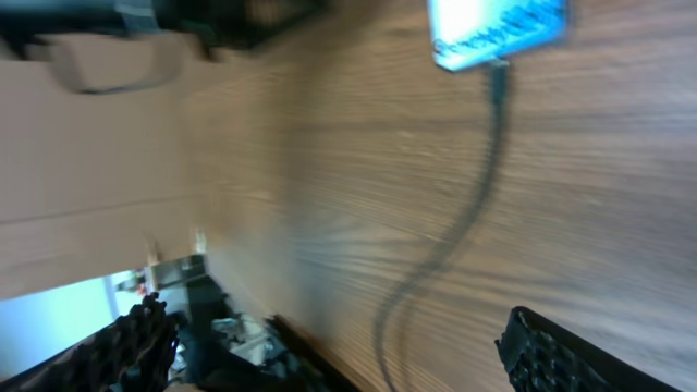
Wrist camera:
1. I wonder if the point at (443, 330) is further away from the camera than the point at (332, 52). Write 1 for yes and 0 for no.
0
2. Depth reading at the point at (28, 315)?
273.8 cm
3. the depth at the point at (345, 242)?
36.2 cm
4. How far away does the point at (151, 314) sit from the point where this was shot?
8.2 cm
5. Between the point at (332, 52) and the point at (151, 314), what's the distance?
28.9 cm
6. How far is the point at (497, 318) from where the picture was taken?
23.3 cm
